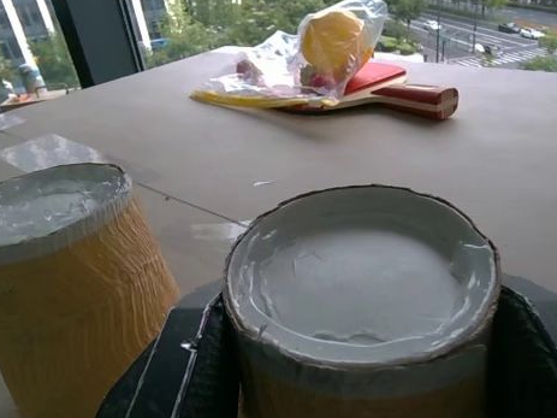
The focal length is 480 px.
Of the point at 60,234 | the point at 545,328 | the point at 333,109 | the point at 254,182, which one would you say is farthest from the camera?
the point at 333,109

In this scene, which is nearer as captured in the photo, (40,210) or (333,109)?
(40,210)

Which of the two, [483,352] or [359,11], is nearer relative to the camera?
[483,352]

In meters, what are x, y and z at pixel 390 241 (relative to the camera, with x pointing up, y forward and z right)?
(-0.006, 0.093, 0.021)

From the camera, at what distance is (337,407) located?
2.73 inches

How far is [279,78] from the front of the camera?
52.6cm

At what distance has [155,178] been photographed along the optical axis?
382mm

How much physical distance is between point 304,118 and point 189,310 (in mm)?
400

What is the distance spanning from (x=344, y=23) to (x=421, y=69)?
0.464 ft

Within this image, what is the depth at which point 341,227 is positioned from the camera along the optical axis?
0.325ft

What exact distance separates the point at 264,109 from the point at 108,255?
1.255ft

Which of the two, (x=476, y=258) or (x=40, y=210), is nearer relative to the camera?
(x=476, y=258)

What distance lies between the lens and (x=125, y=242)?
0.501 feet

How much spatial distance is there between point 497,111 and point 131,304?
381mm

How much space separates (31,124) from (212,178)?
31.7cm

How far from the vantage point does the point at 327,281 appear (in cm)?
8.6

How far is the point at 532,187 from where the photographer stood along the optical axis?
29.9 cm

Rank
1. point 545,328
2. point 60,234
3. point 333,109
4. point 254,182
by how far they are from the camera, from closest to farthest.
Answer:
point 545,328, point 60,234, point 254,182, point 333,109

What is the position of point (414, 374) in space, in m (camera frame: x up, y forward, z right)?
(-0.023, 0.067, 0.019)

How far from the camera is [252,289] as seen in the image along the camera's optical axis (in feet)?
0.275

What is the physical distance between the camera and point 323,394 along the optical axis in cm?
6.9

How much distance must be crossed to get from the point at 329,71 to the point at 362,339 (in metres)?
0.424

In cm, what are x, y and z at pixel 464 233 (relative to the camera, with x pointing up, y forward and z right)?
(-0.4, 8.6, 3.3)
